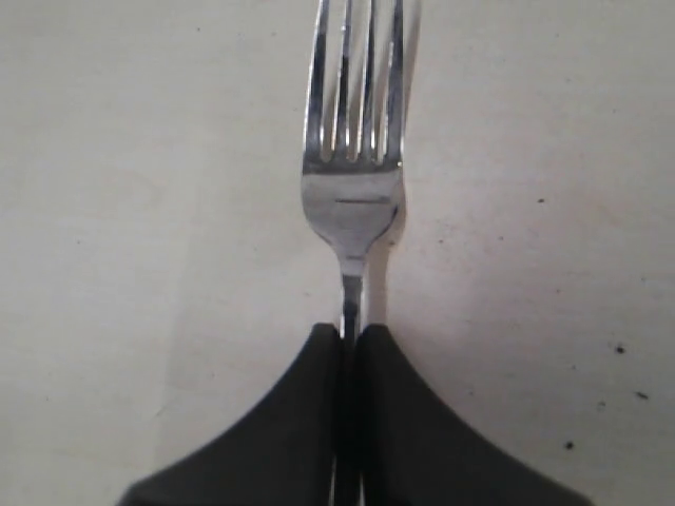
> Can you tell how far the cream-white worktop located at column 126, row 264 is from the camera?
157 mm
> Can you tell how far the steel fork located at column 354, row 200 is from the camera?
130 mm
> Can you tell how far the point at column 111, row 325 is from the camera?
155 mm
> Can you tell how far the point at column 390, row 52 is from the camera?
142 mm
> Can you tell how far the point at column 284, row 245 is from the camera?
144 mm
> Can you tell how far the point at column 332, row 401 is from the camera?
85 mm
